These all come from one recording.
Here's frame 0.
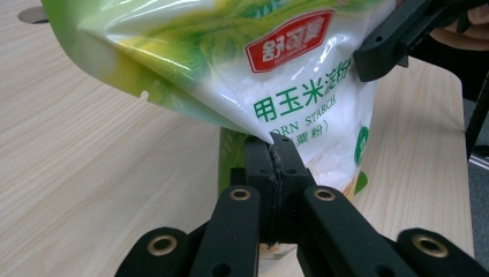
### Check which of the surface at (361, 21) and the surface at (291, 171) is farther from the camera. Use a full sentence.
Depth comparison of the surface at (361, 21) and the surface at (291, 171): the farther is the surface at (361, 21).

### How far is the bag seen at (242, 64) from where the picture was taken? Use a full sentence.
Measured from the camera, the bag seen at (242, 64) is 91 mm away.

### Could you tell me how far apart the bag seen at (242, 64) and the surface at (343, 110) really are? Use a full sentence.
The surface at (343, 110) lies at a distance from the bag seen at (242, 64) of about 61 mm.

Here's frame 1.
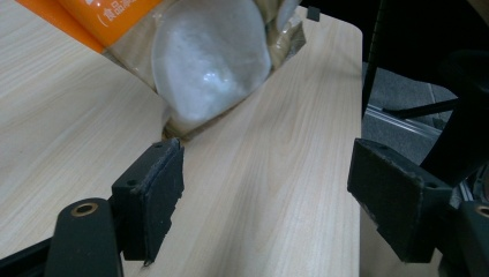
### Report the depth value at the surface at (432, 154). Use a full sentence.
The camera is separated from the surface at (432, 154) by 376 mm.

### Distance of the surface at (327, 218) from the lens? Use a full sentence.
The surface at (327, 218) appears at a camera distance of 183 mm.

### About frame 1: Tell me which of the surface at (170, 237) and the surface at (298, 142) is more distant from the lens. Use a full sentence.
Between the surface at (170, 237) and the surface at (298, 142), the one lying at greater depth is the surface at (298, 142).

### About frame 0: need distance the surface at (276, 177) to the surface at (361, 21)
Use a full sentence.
The direct distance between the surface at (276, 177) and the surface at (361, 21) works out to 85 mm.

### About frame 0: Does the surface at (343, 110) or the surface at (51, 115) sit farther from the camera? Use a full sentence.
In terms of distance to the camera, between the surface at (343, 110) and the surface at (51, 115) the larger belongs to the surface at (51, 115).

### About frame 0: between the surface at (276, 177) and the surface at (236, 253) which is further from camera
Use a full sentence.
Comparing the surface at (236, 253) and the surface at (276, 177), the more distant object is the surface at (276, 177).

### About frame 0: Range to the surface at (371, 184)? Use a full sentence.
The range from the camera to the surface at (371, 184) is 216 mm.

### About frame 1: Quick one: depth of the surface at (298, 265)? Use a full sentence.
The camera sees the surface at (298, 265) at a depth of 158 mm.

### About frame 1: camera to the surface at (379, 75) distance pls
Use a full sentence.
From the lens, the surface at (379, 75) is about 1590 mm away.

